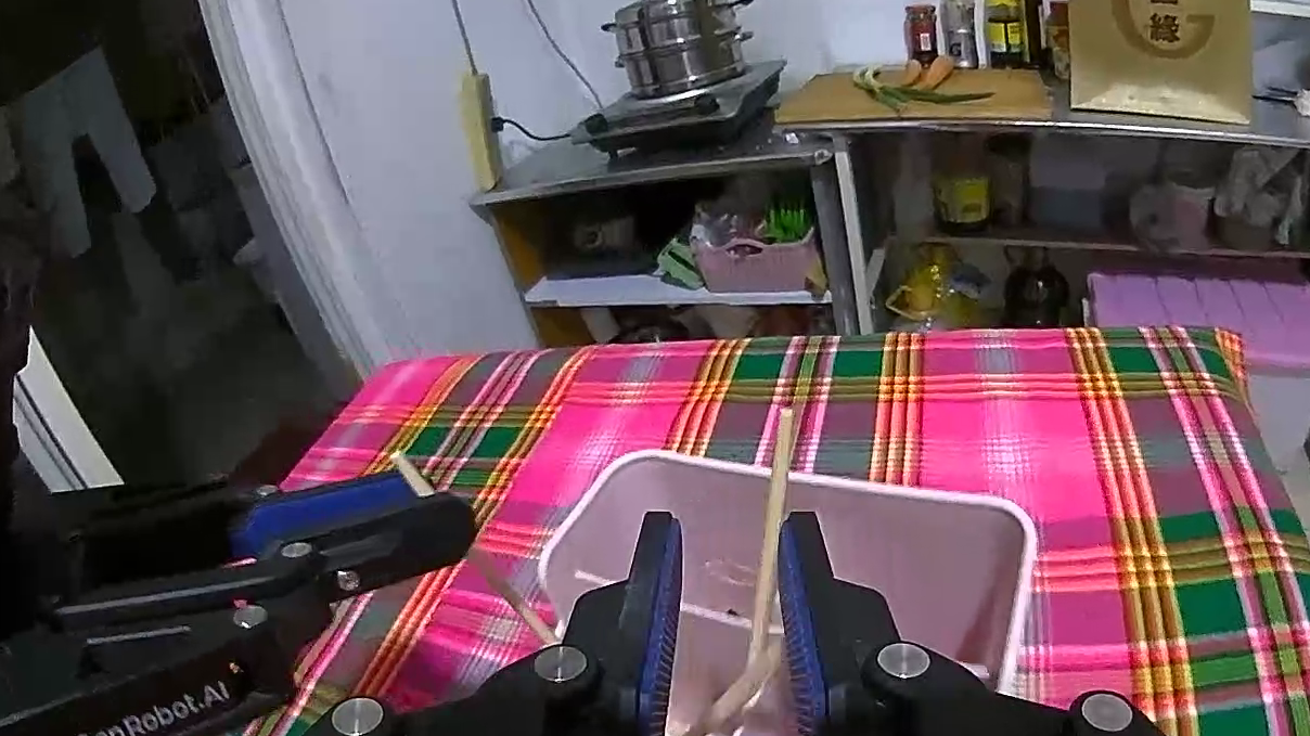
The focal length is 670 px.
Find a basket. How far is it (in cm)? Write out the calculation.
Position in the image: (749, 263)
Edge pixels: (700, 271), (817, 259)
Apparent size = √((817 − 700)² + (271 − 259)²) = 118 px
True size ≈ 21.8 cm
Distance = focal length × true size ÷ apparent size = 670 × 21.8 ÷ 118 = 123.8 cm
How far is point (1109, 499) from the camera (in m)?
0.329
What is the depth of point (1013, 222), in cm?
126.6
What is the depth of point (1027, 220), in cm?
125.2
